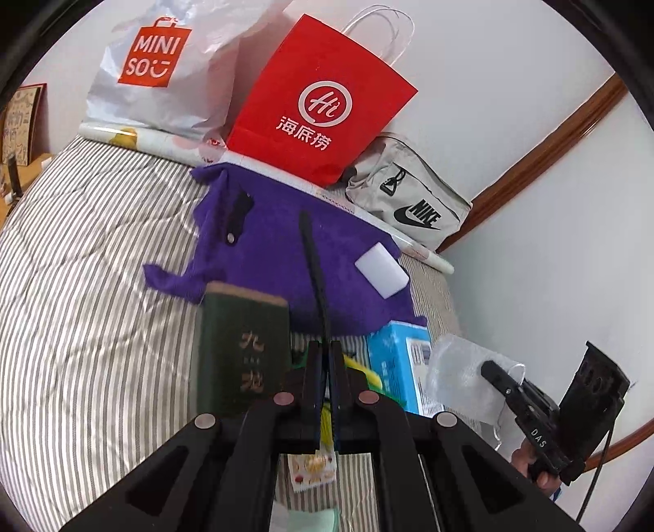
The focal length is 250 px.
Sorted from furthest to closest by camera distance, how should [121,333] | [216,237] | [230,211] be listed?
[230,211], [216,237], [121,333]

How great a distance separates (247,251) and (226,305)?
0.124 meters

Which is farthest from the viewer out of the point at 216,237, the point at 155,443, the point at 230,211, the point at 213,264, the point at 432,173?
the point at 432,173

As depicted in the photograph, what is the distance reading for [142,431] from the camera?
0.473ft

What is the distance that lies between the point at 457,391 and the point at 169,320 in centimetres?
31.1

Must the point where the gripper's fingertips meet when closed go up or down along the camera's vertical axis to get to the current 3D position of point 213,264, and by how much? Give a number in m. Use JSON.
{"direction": "up", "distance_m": 0.055}

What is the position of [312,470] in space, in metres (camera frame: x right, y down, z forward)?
(-0.011, 0.193, 0.209)

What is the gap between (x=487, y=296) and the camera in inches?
25.55

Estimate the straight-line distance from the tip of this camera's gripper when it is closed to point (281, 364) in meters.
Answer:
0.077

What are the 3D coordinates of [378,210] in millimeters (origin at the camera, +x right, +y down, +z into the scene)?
(114, -151, 492)

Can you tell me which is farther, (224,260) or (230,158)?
(230,158)

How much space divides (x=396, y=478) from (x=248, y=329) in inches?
6.59

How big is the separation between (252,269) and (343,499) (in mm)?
297

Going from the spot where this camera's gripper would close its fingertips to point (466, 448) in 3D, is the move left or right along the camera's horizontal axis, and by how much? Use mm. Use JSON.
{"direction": "right", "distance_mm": 40}

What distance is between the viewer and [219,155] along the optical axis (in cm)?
30.7

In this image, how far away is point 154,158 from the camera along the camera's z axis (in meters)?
0.277

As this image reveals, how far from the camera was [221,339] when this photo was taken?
0.174m

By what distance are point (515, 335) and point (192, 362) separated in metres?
0.753

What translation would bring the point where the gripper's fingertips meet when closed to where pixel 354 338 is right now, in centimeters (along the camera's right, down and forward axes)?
(4.5, 4.0, 21.4)

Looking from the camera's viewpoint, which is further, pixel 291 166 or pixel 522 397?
pixel 291 166

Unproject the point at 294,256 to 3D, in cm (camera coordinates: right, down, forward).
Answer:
(-4.0, -3.9, 34.3)

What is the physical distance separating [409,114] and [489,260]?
1.635 ft

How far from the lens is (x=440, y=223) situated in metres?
0.542

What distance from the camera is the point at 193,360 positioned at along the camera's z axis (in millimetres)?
182

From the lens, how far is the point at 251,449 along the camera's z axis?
53 mm

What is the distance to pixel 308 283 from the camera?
0.333m
